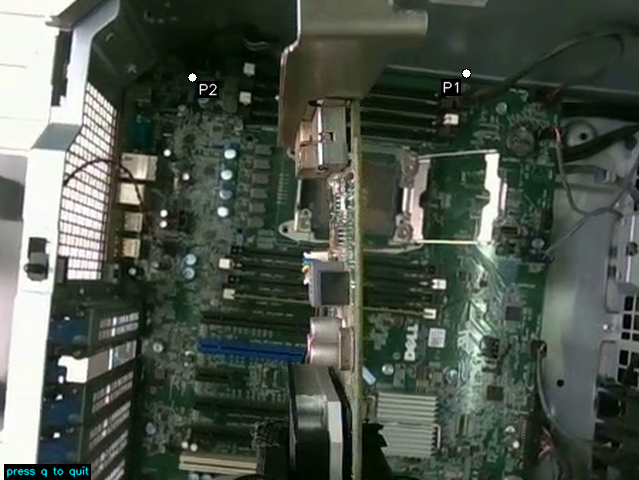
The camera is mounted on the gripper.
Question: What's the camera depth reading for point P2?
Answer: 16.0 inches

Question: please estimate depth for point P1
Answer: 16.1 inches

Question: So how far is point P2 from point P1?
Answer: 7.7 inches

